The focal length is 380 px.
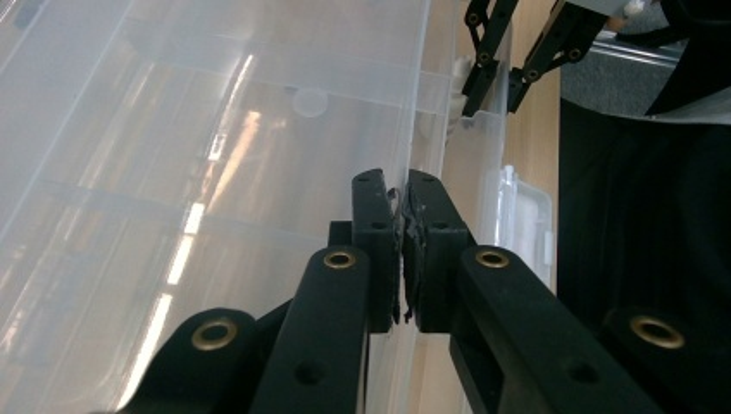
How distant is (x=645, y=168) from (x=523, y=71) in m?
0.188

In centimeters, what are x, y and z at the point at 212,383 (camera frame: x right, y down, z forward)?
(-2.1, 2.5, 5.2)

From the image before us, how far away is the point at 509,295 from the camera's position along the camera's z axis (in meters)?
0.066

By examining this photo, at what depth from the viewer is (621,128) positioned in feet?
1.271

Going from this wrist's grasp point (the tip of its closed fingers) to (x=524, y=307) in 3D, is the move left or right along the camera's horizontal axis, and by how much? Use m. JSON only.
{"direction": "right", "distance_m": 0.017}

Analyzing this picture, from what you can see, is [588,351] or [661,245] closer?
[588,351]

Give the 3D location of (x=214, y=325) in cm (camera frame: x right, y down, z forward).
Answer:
(-2.5, 2.0, 6.3)

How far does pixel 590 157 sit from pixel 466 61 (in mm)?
210

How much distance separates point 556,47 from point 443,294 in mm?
176

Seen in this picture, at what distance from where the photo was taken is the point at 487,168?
20.2cm

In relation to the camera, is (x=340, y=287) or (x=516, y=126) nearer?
(x=340, y=287)

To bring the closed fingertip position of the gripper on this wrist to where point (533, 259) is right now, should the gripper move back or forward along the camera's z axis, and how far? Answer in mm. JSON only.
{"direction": "forward", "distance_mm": 103}

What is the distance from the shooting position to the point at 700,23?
13.02 inches

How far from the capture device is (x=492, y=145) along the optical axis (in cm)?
20.4

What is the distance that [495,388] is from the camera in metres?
0.068

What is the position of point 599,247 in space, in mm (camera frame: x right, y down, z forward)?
(189, 33, 301)

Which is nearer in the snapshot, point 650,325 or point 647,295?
point 650,325

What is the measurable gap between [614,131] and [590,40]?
0.240 meters

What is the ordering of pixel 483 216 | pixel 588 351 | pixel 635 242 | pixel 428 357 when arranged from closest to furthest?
pixel 588 351 < pixel 483 216 < pixel 428 357 < pixel 635 242

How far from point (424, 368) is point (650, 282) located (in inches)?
6.81

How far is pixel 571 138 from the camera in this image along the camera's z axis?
400 millimetres

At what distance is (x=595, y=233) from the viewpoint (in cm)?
31.0

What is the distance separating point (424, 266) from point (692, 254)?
254mm

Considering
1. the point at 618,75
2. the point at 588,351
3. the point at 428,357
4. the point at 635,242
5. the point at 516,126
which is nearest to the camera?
the point at 588,351

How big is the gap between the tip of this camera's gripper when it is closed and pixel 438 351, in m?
0.172

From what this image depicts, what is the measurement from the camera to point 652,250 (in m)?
0.271

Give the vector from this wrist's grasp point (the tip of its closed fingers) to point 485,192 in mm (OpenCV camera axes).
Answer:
(53, -15, 82)
